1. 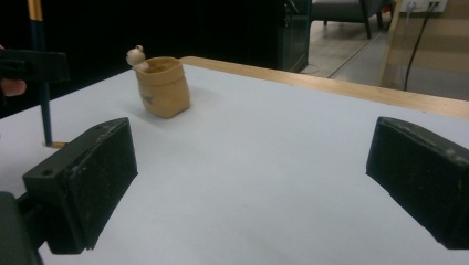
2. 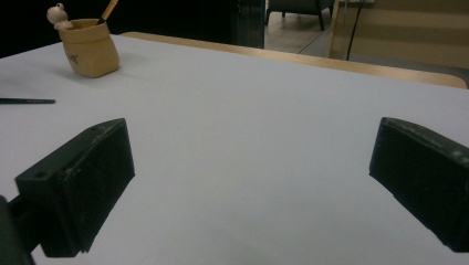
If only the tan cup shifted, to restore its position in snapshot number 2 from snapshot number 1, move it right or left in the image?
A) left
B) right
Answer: A)
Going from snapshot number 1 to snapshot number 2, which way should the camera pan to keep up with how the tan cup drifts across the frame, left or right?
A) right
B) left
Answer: B)
